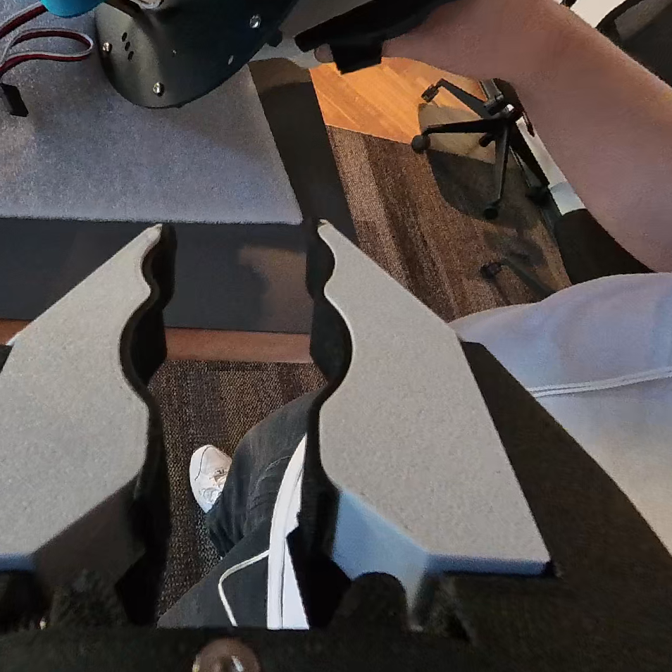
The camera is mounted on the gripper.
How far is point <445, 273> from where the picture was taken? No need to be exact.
2.06 meters
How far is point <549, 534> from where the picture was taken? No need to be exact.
0.07 meters
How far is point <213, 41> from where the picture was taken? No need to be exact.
0.20 meters
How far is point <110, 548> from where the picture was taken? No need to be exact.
0.07 meters
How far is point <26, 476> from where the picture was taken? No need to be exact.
0.07 meters
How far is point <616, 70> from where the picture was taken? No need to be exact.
0.33 meters
